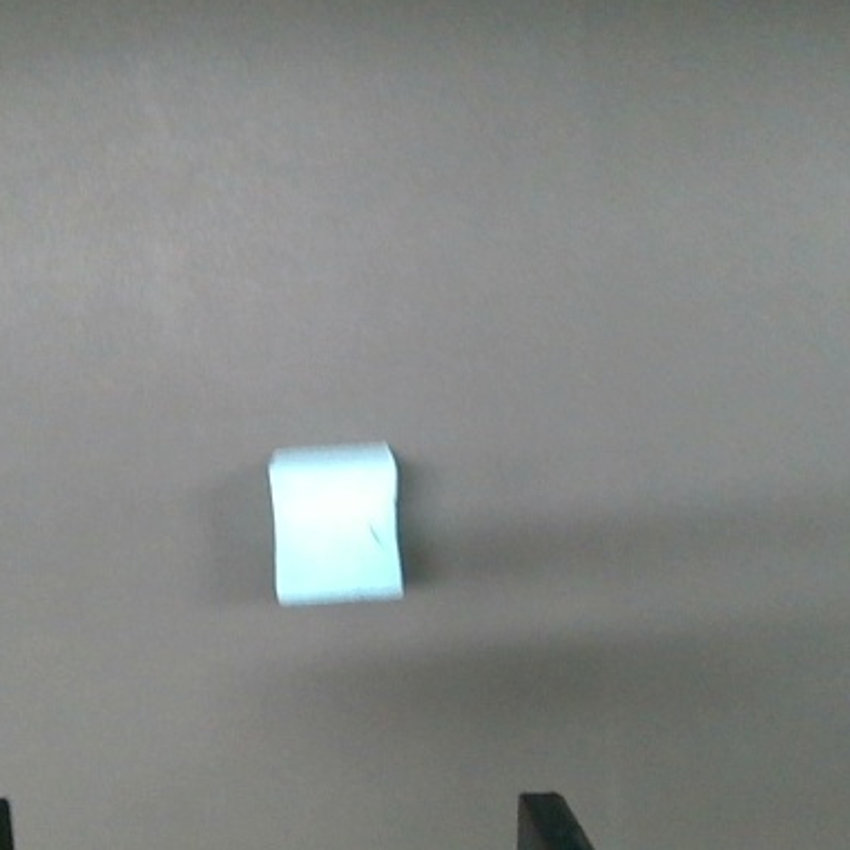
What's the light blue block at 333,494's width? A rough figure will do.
About 2 inches across.

